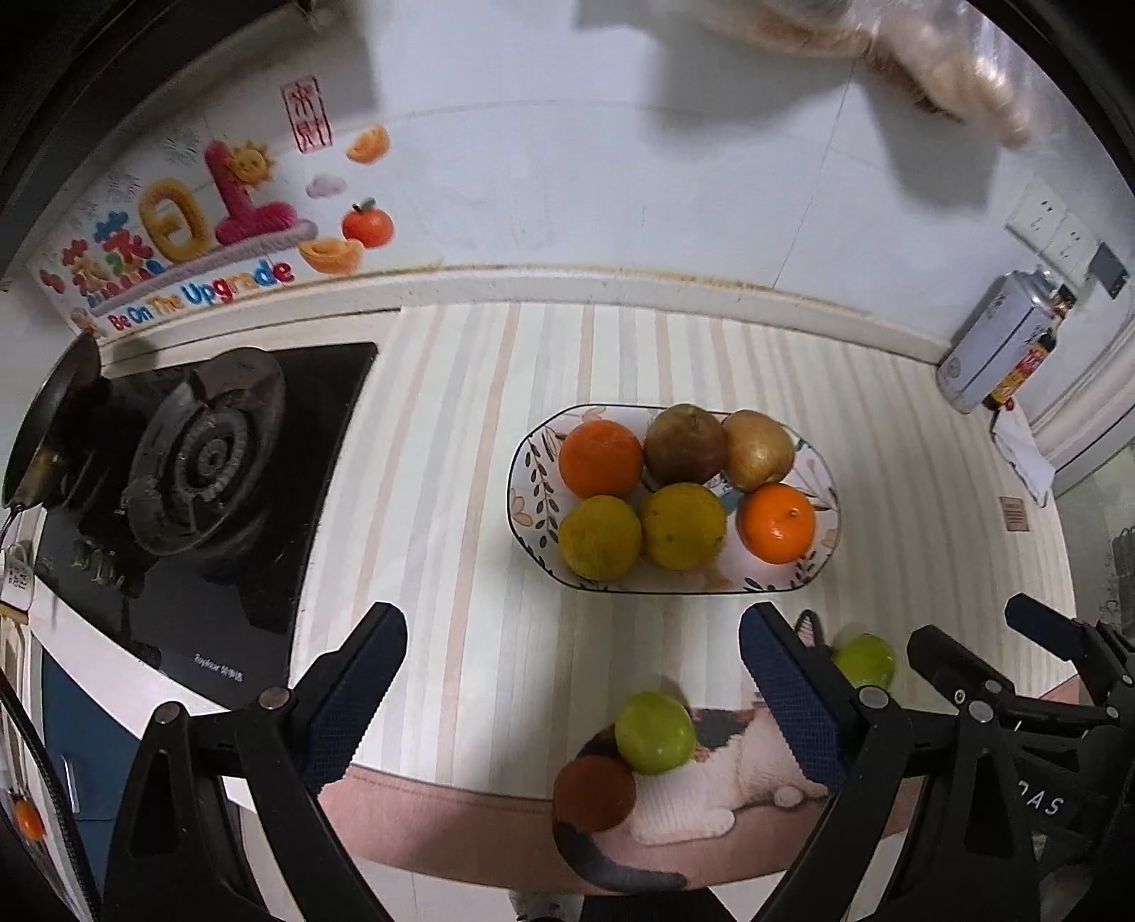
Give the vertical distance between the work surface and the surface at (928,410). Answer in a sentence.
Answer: Its height is 0.0 cm.
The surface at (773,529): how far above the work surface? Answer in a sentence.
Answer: It's 5.1 cm up.
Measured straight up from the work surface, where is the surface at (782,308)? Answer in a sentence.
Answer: Its height is 3.0 cm.
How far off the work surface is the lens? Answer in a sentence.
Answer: The camera is at 32.6 cm.
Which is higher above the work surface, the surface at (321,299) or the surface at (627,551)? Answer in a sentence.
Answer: It's the surface at (627,551).
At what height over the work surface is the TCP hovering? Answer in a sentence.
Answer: The tips are 19.4 cm up.
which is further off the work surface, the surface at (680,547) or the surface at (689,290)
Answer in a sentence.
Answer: The surface at (680,547) is higher.
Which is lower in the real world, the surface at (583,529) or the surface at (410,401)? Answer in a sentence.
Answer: It's the surface at (410,401).
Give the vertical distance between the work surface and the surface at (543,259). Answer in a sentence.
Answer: It's 5.3 cm up.
